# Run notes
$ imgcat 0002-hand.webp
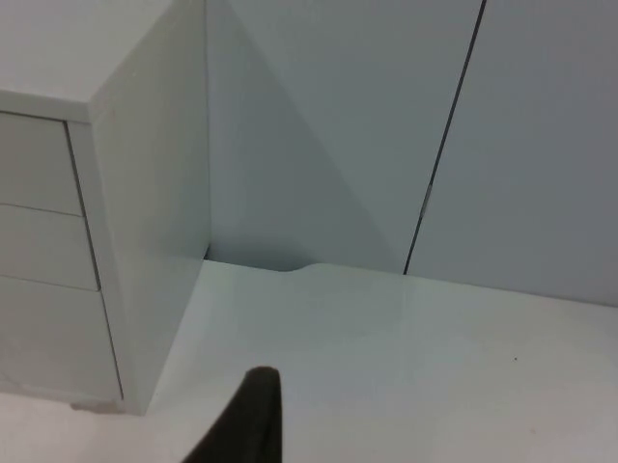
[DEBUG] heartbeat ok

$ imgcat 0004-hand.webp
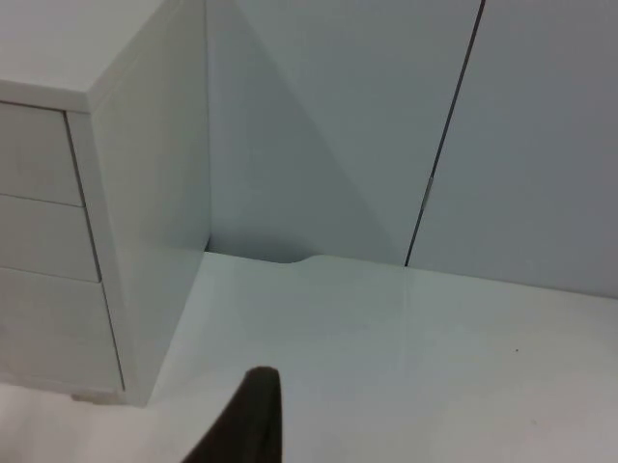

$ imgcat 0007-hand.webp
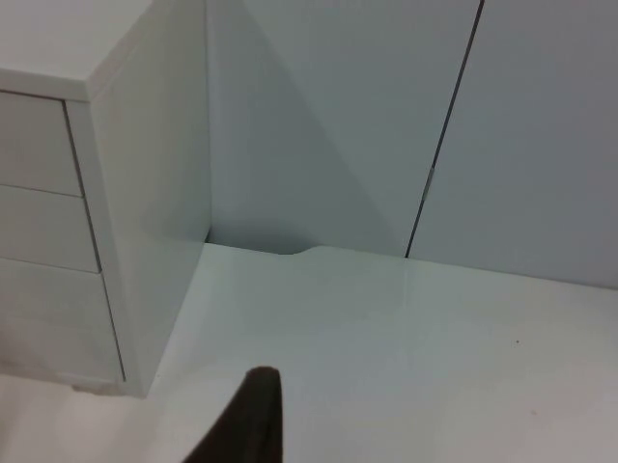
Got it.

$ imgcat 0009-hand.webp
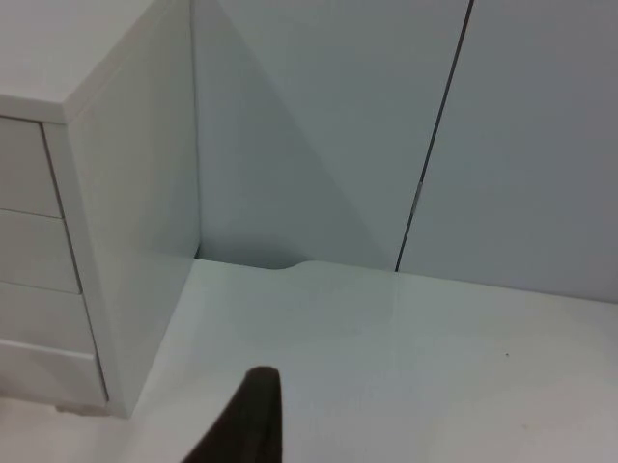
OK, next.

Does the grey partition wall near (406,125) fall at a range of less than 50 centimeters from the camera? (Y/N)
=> N
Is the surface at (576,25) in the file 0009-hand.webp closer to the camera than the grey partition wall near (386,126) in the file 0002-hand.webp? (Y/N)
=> Y
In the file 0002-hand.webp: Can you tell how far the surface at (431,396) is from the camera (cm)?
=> 62.1 centimeters
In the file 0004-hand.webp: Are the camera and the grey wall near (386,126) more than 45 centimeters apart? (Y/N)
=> Y
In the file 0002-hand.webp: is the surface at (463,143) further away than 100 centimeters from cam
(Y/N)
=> N
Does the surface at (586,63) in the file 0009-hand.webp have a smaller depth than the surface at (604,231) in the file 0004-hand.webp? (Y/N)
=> Y
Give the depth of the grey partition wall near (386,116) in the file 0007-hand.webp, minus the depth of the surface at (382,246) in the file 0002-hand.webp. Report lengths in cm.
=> -11.1 centimeters
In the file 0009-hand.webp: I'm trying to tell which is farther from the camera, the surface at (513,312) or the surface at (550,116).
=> The surface at (513,312)
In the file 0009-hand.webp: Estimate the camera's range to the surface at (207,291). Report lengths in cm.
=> 69.5 centimeters
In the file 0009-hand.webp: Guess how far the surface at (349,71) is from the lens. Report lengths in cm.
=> 58.1 centimeters
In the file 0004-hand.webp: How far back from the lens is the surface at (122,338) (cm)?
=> 49.5 centimeters
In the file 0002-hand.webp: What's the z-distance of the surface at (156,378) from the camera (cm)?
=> 59.3 centimeters
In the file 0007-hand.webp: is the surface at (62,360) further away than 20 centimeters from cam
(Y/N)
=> Y
